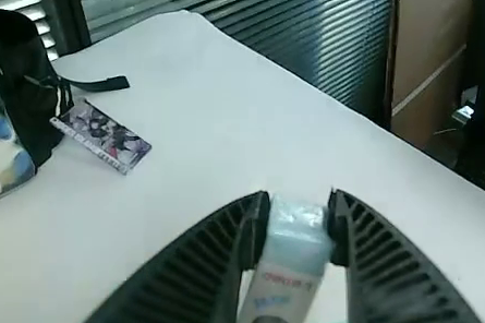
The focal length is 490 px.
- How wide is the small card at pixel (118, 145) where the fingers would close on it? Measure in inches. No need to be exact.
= 2
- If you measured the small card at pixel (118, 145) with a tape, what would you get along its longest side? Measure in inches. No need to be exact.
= 4
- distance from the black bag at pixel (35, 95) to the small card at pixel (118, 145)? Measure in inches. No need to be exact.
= 4
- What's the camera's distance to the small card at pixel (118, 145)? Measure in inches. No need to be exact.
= 22
